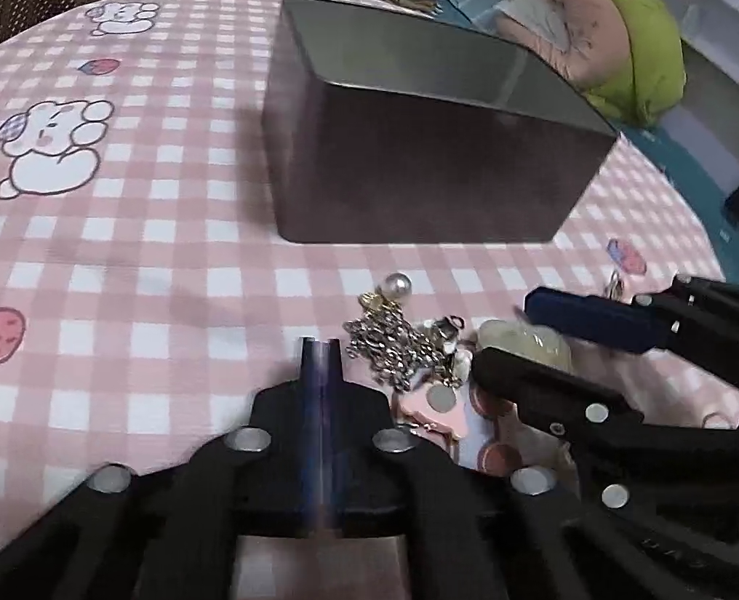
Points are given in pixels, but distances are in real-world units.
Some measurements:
<question>how far is it the spot at pixel 664,382 to the spot at pixel 222,188
Tell me briefly.</question>
<answer>That's roughly 22.4 cm.</answer>
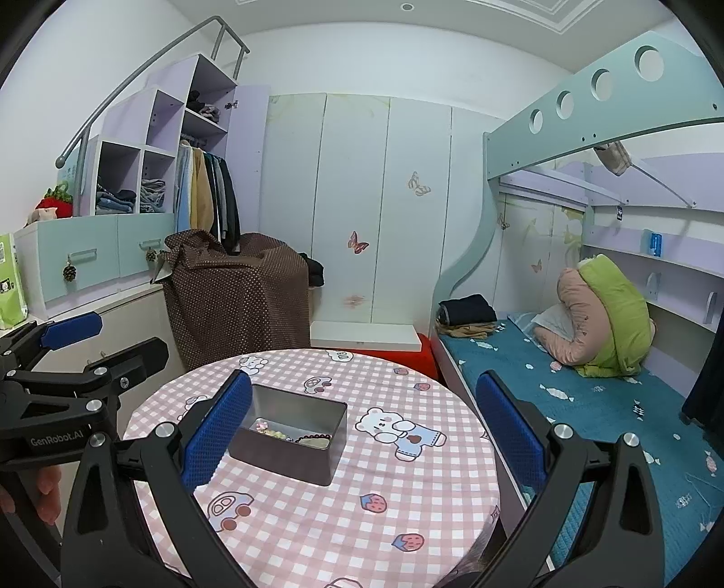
<question>how far is it the spot at pixel 189,166 to the spot at pixel 269,202
Tell me briefly.</question>
<answer>That's roughly 61.1 cm.</answer>
